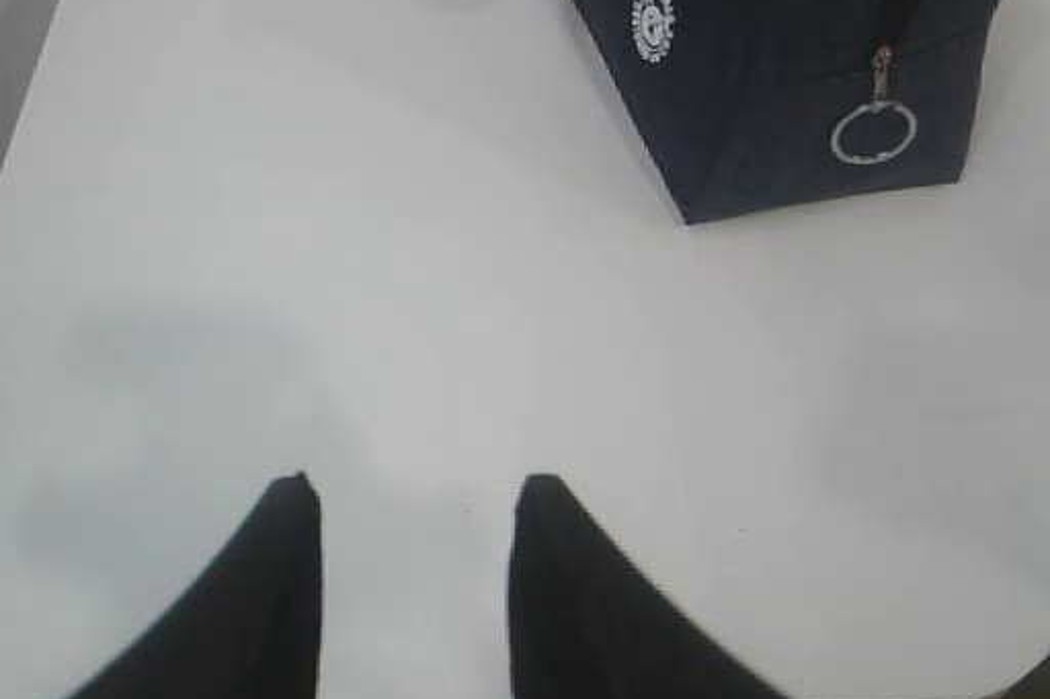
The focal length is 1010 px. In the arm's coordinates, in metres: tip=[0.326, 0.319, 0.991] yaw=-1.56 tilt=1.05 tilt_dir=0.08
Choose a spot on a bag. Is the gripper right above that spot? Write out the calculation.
Bag: at (782, 9)
Spot straight below the gripper: below the image
Error right in the image ≈ 0.116 m
Error up in the image ≈ 0.245 m
Image right, in the arm's axes = (cos(yaw), sin(yaw)) = (cos(-1.56), sin(-1.56)) = (0.011, -1.000)
Image up, in the arm's axes = (-sin(yaw), cos(yaw)) = (1.000, 0.011)
Move = error right · image right + error up · image up = 0.116 · (0.011, -1.000) + 0.245 · (1.000, 0.011) = (0.246, -0.113) m
New position = tip + move = (0.326, 0.319) + (0.246, -0.113) = (0.572, 0.206) m
Length of the move = √(0.246² + (-0.113)²) = 0.271 m
Lined up (within 0.02 m)? 0.271 ≥ 0.02, so no
